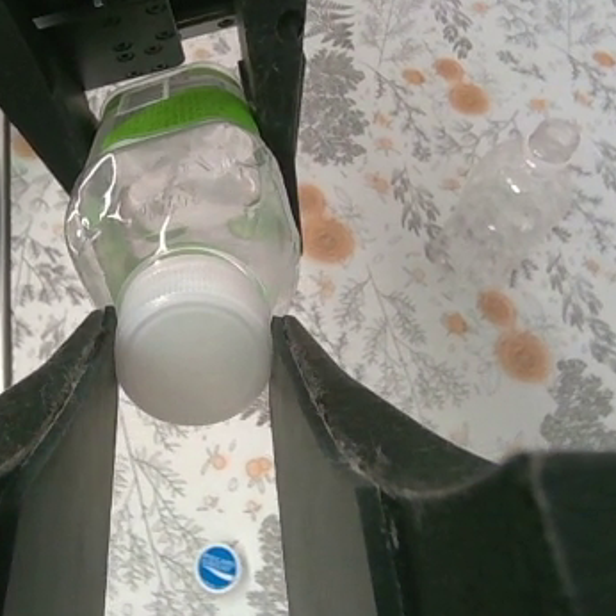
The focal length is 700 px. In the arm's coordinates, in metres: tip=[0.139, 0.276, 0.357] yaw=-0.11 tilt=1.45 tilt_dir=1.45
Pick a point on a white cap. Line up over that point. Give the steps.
White cap: pixel (193, 335)
Spot straight below the gripper: (198, 329)
Error right in the picture ≈ -0.002 m
Error up in the picture ≈ -0.007 m
Picture right, in the arm's axes = (cos(yaw), sin(yaw)) = (cos(-0.11), sin(-0.11)) = (0.994, -0.110)
Picture up, in the arm's axes = (-sin(yaw), cos(yaw)) = (0.110, 0.994)
Move = error right × picture right + error up × picture up = -0.002 × (0.994, -0.110) + (-0.007) × (0.110, 0.994) = (-0.003, -0.007) m
Target = tip + move = (0.139, 0.276) + (-0.003, -0.007) = (0.136, 0.269) m
Length of the move = √((-0.003)² + (-0.007)²) = 0.008 m
Already lined up (within 0.02 m)? 0.008 < 0.02, so yes
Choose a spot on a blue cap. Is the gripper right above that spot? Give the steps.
Blue cap: pixel (216, 568)
Spot straight below the gripper: (198, 329)
Error right in the picture ≈ 0.027 m
Error up in the picture ≈ 0.000 m
Picture right, in the arm's axes = (cos(yaw), sin(yaw)) = (cos(-0.11), sin(-0.11)) = (0.994, -0.110)
Picture up, in the arm's axes = (-sin(yaw), cos(yaw)) = (0.110, 0.994)
Move = error right × picture right + error up × picture up = 0.027 × (0.994, -0.110) + 0.000 × (0.110, 0.994) = (0.027, -0.003) m
Target = tip + move = (0.139, 0.276) + (0.027, -0.003) = (0.166, 0.273) m
Length of the move = √(0.027² + (-0.003)²) = 0.027 m
Lined up (within 0.02 m)? 0.027 ≥ 0.02, so no
